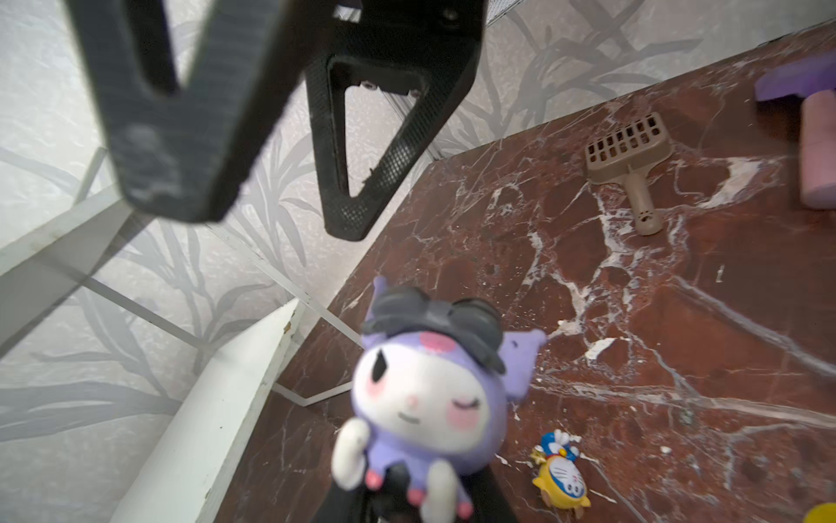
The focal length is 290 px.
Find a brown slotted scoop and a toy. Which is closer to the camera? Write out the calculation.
Brown slotted scoop: pixel (625, 153), depth ≈ 34.8 cm
Toy: pixel (561, 485), depth ≈ 19.5 cm
Comparison: 19.5 < 34.8
Closer: toy
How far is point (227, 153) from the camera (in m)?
0.039
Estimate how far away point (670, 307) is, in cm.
24.1
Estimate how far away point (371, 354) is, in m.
0.062
